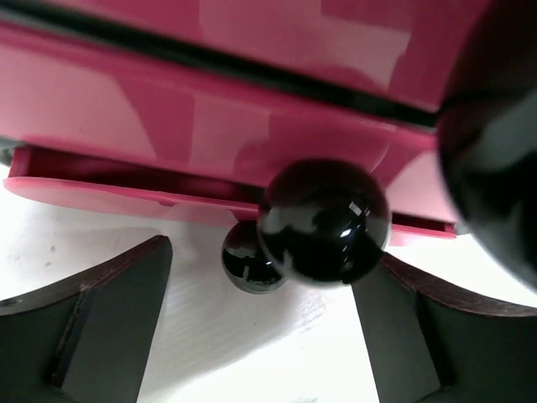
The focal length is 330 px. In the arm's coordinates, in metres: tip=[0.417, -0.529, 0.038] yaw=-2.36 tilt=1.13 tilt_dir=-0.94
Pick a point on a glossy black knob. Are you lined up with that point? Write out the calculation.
Glossy black knob: at (323, 220)
Spot straight below the gripper: (257, 241)
Gap right in the image ~ -0.009 m (measured in the arm's xy plane; from this camera angle, the point appears right of the landing spot)
Gap up in the image ~ -0.005 m (measured in the arm's xy plane; from this camera angle, the point appears above the landing spot)
Image right, in the arm's axes = (cos(yaw), sin(yaw)) = (cos(-2.36), sin(-2.36)) = (-0.710, -0.704)
Image up, in the arm's axes = (-sin(yaw), cos(yaw)) = (0.704, -0.710)
Move = gap right * image right + gap up * image up = -0.009 * (-0.710, -0.704) + (-0.005) * (0.704, -0.710) = (0.003, 0.010) m
Target = tip + move = (0.417, -0.529) + (0.003, 0.010) = (0.420, -0.519) m
Length of the move = sqrt(0.003**2 + 0.010**2) = 0.010 m
Lined up (within 0.02 m)? 0.010 < 0.02, so yes
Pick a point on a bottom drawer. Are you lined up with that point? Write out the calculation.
Bottom drawer: at (125, 189)
Spot straight below the gripper: (257, 241)
Gap right in the image ~ -0.052 m
Gap up in the image ~ 0.009 m
Image right, in the arm's axes = (cos(yaw), sin(yaw)) = (cos(-2.36), sin(-2.36)) = (-0.710, -0.704)
Image up, in the arm's axes = (-sin(yaw), cos(yaw)) = (0.704, -0.710)
Move = gap right * image right + gap up * image up = -0.052 * (-0.710, -0.704) + 0.009 * (0.704, -0.710) = (0.043, 0.030) m
Target = tip + move = (0.417, -0.529) + (0.043, 0.030) = (0.460, -0.499) m
Length of the move = sqrt(0.043**2 + 0.030**2) = 0.052 m
Lined up (within 0.02 m)? 0.052 >= 0.02, so no
